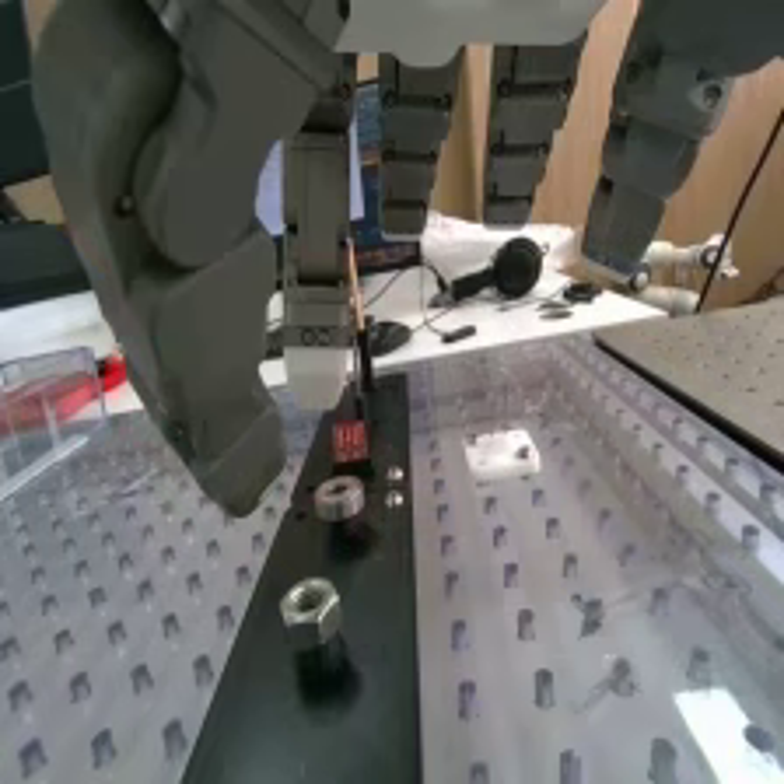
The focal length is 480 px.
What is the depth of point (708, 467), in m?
0.24
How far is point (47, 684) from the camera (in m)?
0.19
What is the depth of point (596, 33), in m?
2.34
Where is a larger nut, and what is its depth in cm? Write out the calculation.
Location: (313, 614)
Edge pixels: (284, 622), (337, 604)
Span in pixels = √((337 - 284)² + (622 - 604)²) = 56 px
Physical span ≈ 1.7 cm
Distance from the camera = focal length × physical span / span in pixels = 480 × 1.7 / 56 = 14.6 cm
